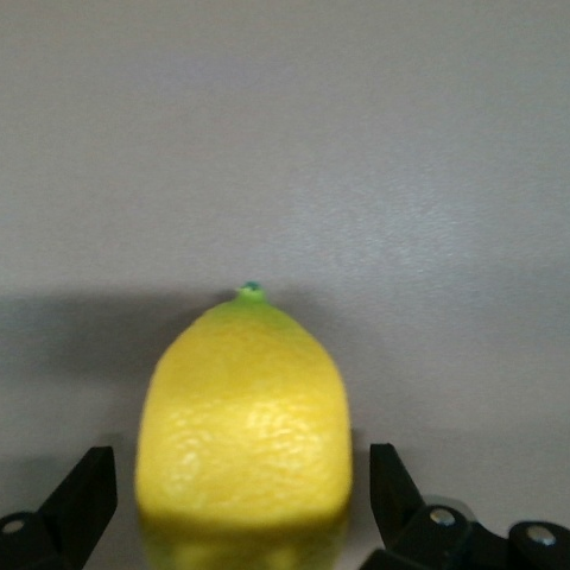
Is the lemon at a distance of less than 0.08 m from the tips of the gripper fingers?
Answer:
Yep
